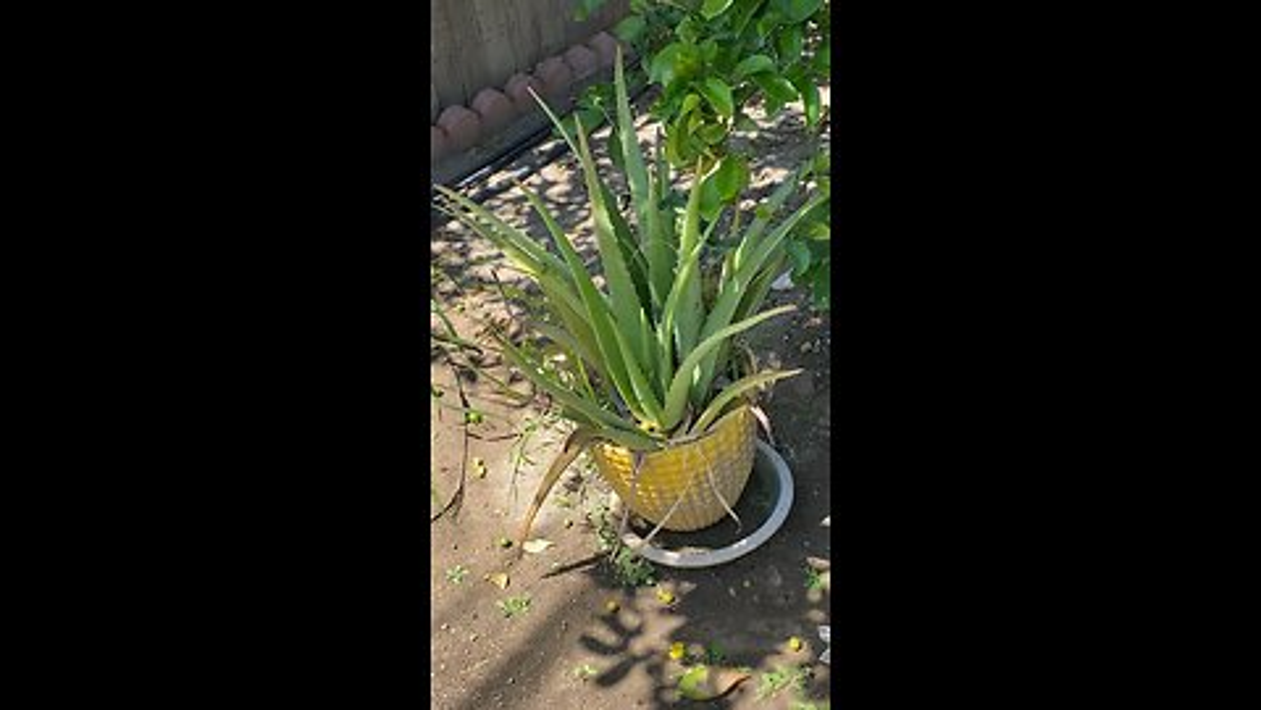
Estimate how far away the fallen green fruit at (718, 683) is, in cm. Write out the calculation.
Edges: (680, 675), (746, 681)
Actual span ≈ 14.2 cm
Apparent span = √((746 − 680)² + (681 − 675)²) = 66 px
Focal length ≈ 1080 px
Distance = focal length × actual span ÷ apparent span = 1080 × 14.2 ÷ 66 = 232.4 cm
